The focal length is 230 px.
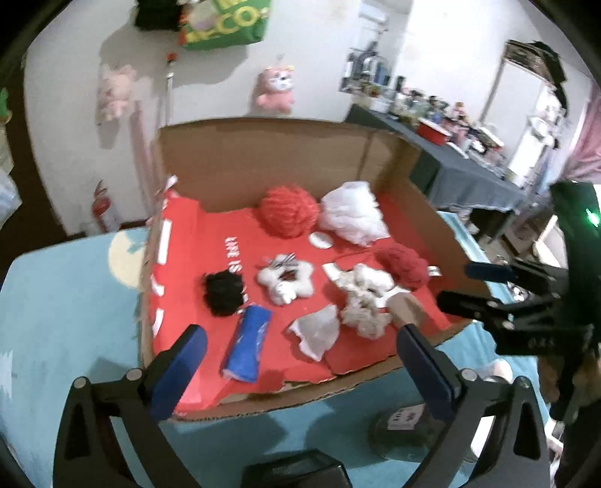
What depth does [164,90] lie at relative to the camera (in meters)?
0.673

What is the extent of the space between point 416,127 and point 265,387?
1224 millimetres

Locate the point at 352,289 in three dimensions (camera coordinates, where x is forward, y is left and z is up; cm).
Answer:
(23.0, -5.3, -3.0)

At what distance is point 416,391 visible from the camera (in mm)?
198

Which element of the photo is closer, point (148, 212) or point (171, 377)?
point (171, 377)

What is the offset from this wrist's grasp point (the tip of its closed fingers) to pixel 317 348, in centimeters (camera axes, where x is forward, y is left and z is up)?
(6.8, -1.5, -4.5)

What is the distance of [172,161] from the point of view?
0.230 metres

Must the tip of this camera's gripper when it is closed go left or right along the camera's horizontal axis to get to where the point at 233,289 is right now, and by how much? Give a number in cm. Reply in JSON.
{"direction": "left", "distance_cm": 6.4}

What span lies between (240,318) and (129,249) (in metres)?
0.190

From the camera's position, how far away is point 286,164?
0.291m

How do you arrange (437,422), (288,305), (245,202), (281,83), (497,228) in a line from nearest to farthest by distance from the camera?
1. (437,422)
2. (288,305)
3. (245,202)
4. (281,83)
5. (497,228)

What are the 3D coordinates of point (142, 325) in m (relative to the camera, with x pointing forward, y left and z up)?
(0.135, 0.116, -0.047)

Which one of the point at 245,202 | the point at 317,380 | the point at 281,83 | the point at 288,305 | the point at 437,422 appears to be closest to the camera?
the point at 437,422

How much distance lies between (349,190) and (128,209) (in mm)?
1344

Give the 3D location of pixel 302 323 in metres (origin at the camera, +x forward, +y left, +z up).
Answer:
(0.215, -0.001, -0.060)

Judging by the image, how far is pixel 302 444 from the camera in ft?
0.506

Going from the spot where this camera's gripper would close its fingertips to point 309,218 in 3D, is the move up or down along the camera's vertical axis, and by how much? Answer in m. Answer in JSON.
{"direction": "up", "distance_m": 0.087}

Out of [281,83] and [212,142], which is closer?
[212,142]

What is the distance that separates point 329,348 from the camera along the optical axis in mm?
200

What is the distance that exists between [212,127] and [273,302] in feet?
0.695

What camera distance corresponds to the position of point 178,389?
0.072 metres

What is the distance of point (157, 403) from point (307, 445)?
0.524 feet

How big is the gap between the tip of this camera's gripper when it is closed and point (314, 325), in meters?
0.085

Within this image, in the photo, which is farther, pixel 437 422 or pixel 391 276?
pixel 391 276

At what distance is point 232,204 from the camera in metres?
0.313

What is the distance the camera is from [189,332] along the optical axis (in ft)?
0.306

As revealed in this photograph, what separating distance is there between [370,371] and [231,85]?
3.735 feet
